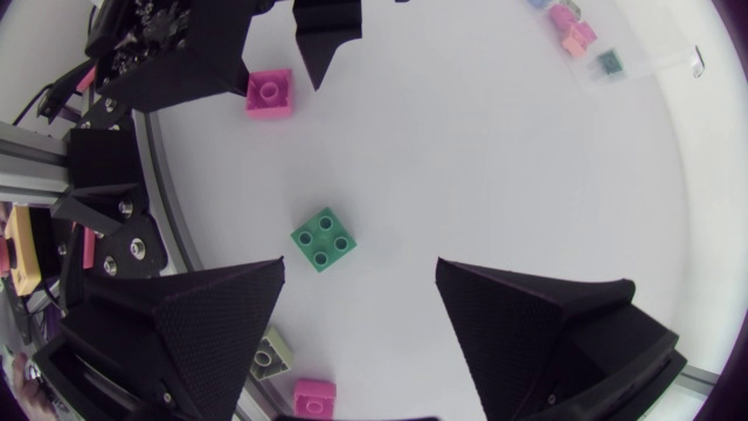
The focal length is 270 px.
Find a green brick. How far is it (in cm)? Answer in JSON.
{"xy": [320, 237], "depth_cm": 16.6}
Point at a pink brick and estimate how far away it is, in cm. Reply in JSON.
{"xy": [271, 83], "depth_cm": 16.8}
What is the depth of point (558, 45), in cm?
22.1
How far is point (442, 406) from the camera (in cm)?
18.4
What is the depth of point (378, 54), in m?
0.196
